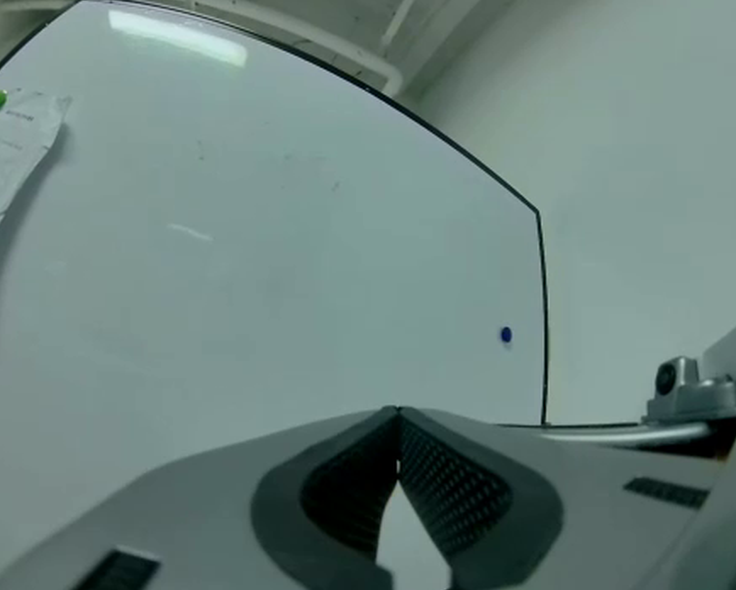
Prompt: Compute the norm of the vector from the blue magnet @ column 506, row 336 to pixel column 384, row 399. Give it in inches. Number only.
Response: 10.8

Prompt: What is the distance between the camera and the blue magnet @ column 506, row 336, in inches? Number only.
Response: 17.2

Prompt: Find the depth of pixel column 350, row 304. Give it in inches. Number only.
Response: 12.2

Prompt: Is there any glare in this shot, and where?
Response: Yes, a light reflection at upper left

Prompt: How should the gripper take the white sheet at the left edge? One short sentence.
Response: Pinch it gently and support it so it doesn't crease or tear.

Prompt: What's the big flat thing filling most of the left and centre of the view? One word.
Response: Whiteboard

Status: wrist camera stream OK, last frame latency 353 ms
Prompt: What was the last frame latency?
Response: 353 ms

